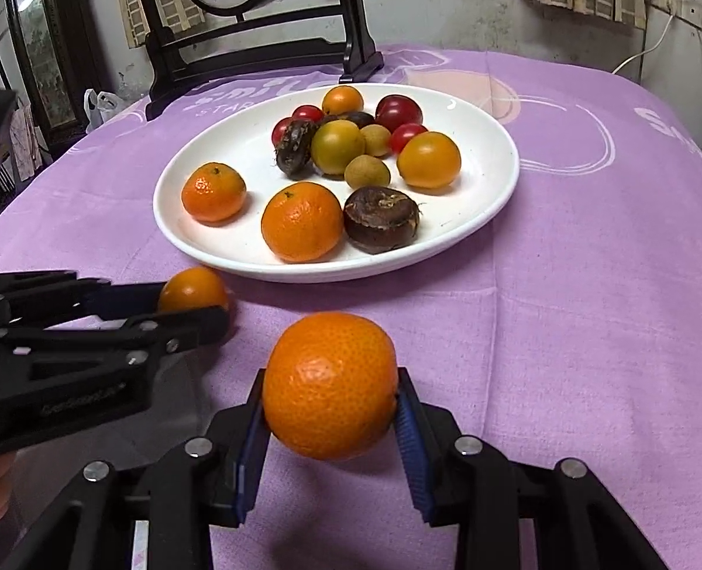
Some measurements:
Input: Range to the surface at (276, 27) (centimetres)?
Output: Depth: 93.5 centimetres.
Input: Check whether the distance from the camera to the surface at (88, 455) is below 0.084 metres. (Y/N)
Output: N.
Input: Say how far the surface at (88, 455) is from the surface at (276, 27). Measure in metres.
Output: Best guess: 1.229 metres.
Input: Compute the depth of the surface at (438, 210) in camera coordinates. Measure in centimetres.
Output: Somewhere near 21.4 centimetres.
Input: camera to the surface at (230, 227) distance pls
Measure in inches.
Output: Looks like 8.9 inches.
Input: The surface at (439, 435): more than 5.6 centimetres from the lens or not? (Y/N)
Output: Y.
